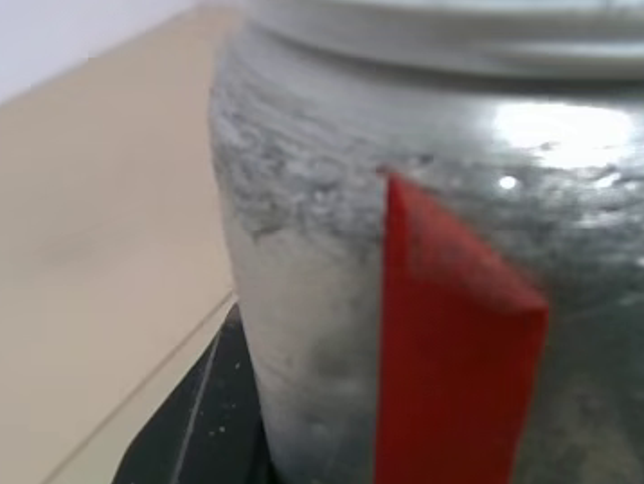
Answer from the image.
As seen in the photo, which lies farther from the camera: the point at 214,465 or the point at 153,355? point at 153,355
What is the depth value of the point at 220,339, in m? Digits only. 0.077
Find the distance between the point at 220,339 and the point at 216,371. Answer in m. Digits only. 0.005
Now determine: the point at 540,321 or the point at 216,371, which is farther from the camera? point at 216,371
Depth reading at the point at 195,319, in m? Digits only. 0.378
